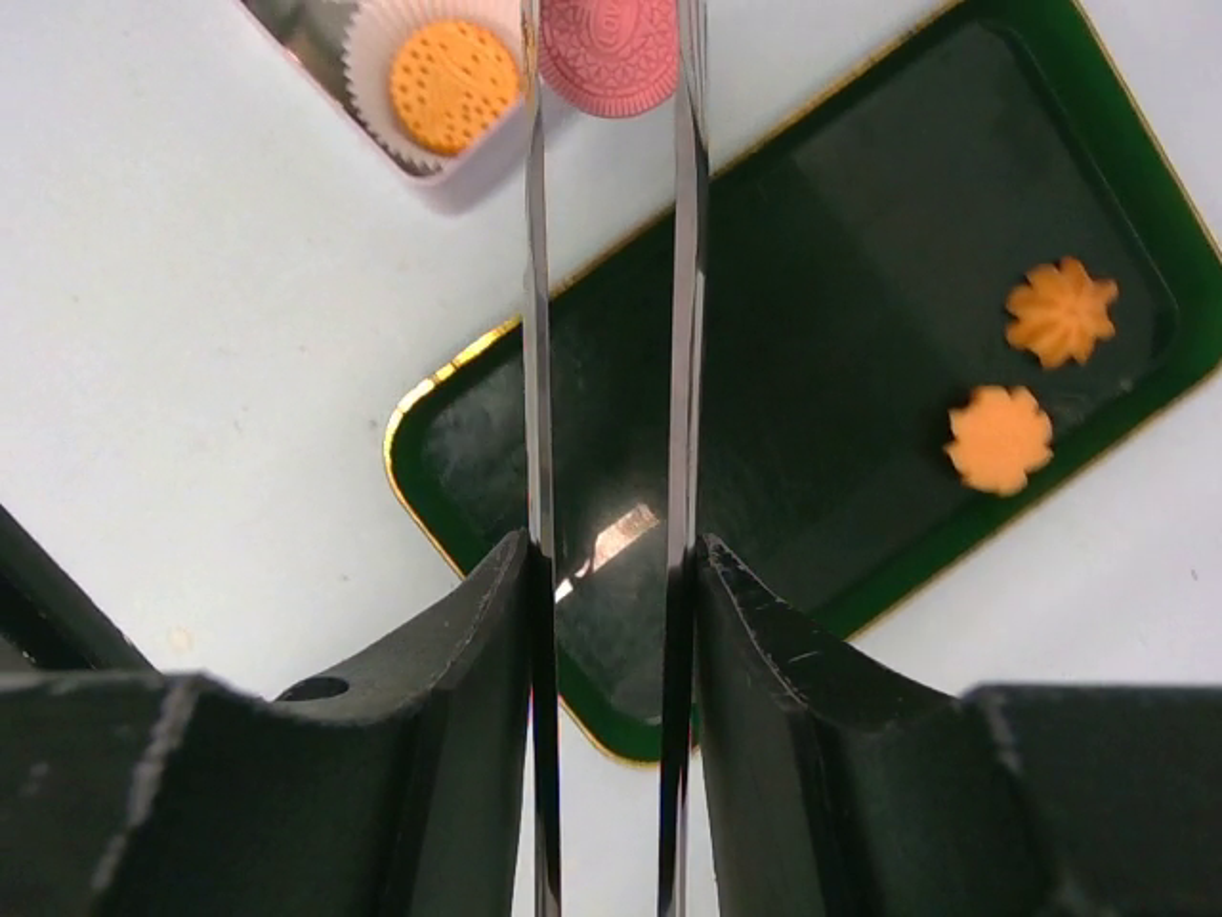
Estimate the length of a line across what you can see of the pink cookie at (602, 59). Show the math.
Real size ~ 2.9 cm
Edges: (539, 59), (676, 59)
Size in pixels = 676 - 539 = 137 px
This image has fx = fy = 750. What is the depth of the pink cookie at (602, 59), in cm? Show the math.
Distance from the camera = focal length * real size / size in pixels = 750 * 2.9 / 137 = 15.9 cm
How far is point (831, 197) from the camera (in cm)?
29.7
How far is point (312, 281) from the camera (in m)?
0.291
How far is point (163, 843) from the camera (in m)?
0.035
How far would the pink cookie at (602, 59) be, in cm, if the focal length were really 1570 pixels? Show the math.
Distance from the camera = focal length * real size / size in pixels = 1570 * 2.9 / 137 = 33.2 cm
